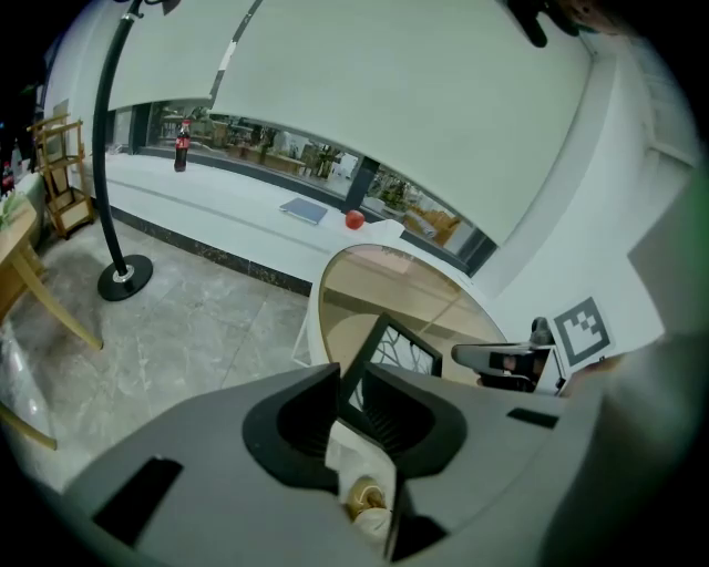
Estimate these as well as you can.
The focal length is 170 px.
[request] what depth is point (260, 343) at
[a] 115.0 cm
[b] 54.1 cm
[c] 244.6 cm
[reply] b
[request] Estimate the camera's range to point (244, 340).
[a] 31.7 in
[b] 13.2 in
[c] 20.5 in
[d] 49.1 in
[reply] c
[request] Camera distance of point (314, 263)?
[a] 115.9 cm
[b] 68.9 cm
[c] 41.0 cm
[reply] b
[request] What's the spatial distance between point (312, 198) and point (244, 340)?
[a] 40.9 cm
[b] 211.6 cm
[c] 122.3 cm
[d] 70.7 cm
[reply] d
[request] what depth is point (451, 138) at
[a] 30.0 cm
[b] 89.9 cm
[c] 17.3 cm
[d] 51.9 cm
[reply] d
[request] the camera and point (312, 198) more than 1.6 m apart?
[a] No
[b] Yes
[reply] a
